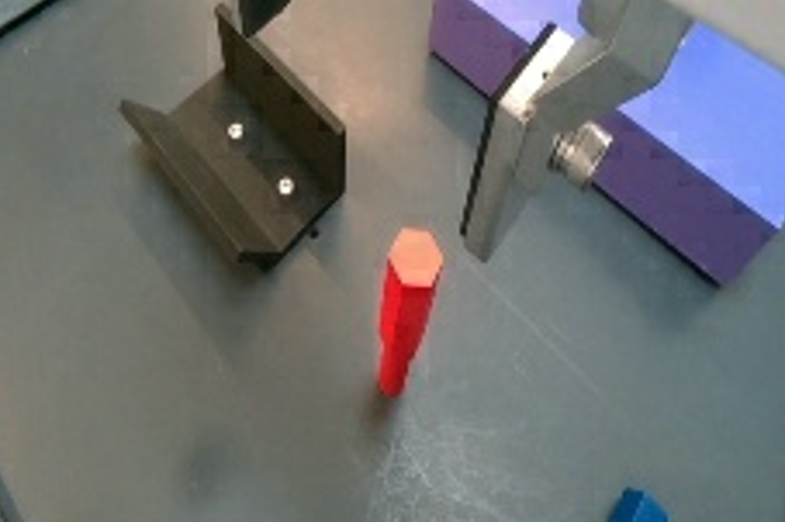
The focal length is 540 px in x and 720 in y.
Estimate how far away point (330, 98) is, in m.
0.40
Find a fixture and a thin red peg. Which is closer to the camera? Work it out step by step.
Fixture: pixel (240, 146), depth ≈ 36.6 cm
Thin red peg: pixel (409, 316), depth ≈ 23.3 cm
Compare the depths: 23.3 < 36.6
Answer: thin red peg
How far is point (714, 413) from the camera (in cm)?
29.7
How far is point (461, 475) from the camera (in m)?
0.28
